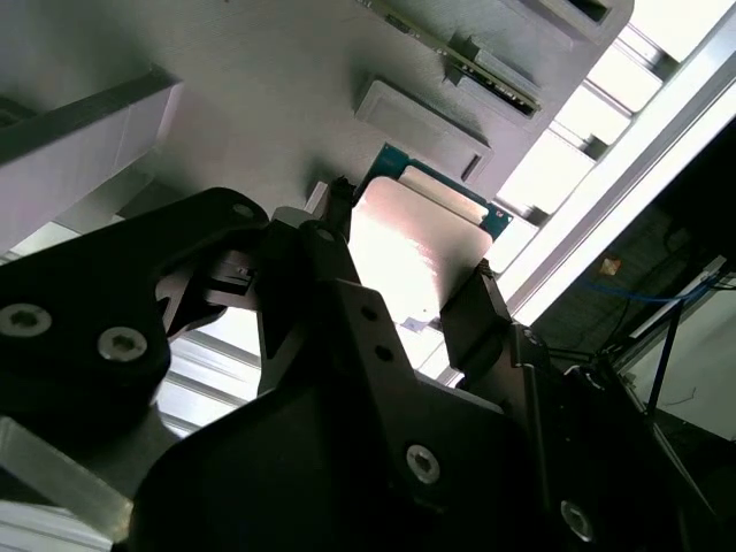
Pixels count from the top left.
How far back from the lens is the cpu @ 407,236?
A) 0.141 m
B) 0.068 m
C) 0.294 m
A
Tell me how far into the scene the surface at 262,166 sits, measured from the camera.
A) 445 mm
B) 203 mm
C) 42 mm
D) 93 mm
B
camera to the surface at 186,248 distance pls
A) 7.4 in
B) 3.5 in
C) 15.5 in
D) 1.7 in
B
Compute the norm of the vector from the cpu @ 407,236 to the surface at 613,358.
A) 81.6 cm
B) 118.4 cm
B
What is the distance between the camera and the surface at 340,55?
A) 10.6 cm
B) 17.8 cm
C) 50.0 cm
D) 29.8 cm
B
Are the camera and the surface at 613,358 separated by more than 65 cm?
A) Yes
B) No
A
